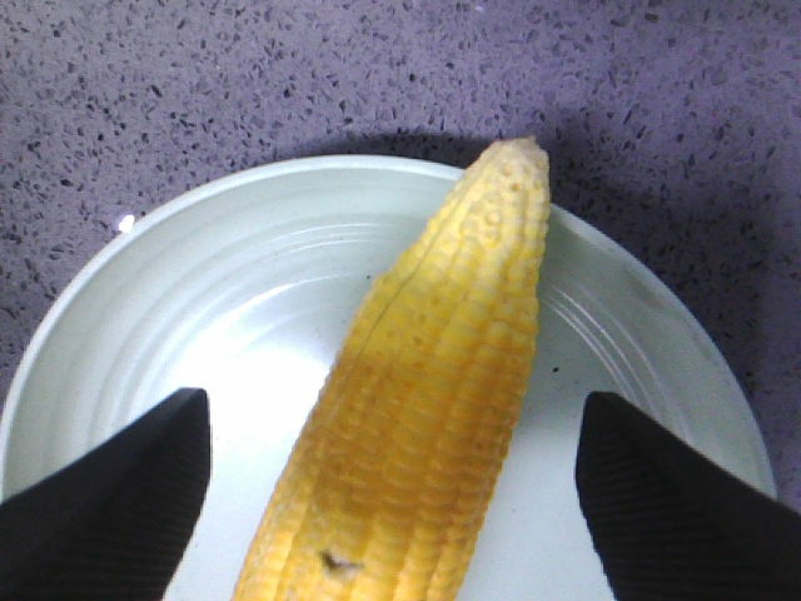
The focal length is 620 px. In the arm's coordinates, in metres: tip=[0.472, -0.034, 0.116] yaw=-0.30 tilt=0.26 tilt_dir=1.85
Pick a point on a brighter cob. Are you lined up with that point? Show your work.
Brighter cob: pixel (373, 516)
Where the gripper would land: (404, 433)
Offset right in the picture ≈ -0.005 m
Offset up in the picture ≈ -0.017 m
Picture right, in the arm's axes = (cos(yaw), sin(yaw)) = (cos(-0.30), sin(-0.30)) = (0.955, -0.296)
Picture up, in the arm's axes = (-sin(yaw), cos(yaw)) = (0.296, 0.955)
Move = offset right × picture right + offset up × picture up = -0.005 × (0.955, -0.296) + (-0.017) × (0.296, 0.955) = (-0.010, -0.015) m
Goal = tip + move = (0.472, -0.034) + (-0.010, -0.015) = (0.462, -0.049) m
Distance to move = √((-0.010)² + (-0.015)²) = 0.018 m
Lined up (within 0.02 m)? 0.018 < 0.02, so yes
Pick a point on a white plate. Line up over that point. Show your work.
White plate: pixel (229, 293)
Where the gripper would land: (404, 433)
Offset right in the picture ≈ -0.055 m
Offset up in the picture ≈ 0.018 m
Picture right, in the arm's axes = (cos(yaw), sin(yaw)) = (cos(-0.30), sin(-0.30)) = (0.955, -0.296)
Picture up, in the arm's axes = (-sin(yaw), cos(yaw)) = (0.296, 0.955)
Move = offset right × picture right + offset up × picture up = -0.055 × (0.955, -0.296) + 0.018 × (0.296, 0.955) = (-0.047, 0.033) m
Goal = tip + move = (0.472, -0.034) + (-0.047, 0.033) = (0.425, -0.001) m
Distance to move = √((-0.047)² + 0.033²) = 0.057 m
Already lined up (within 0.02 m)? 0.057 ≥ 0.02, so no
